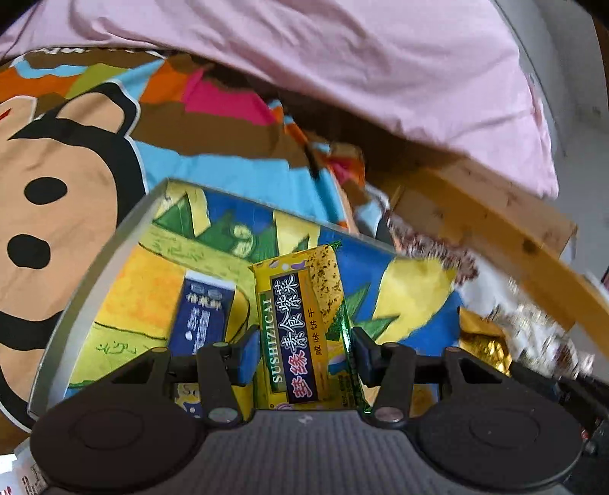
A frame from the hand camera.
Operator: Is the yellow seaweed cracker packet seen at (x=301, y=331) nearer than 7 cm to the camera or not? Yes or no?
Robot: No.
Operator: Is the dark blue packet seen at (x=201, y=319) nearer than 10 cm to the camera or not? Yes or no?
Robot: No.
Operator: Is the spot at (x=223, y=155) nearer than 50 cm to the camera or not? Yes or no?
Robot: Yes.
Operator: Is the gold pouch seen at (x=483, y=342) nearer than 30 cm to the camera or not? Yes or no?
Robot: Yes.
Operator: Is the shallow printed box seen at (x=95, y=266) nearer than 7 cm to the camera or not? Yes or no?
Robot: No.
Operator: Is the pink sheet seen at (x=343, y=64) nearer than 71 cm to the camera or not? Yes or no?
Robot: Yes.
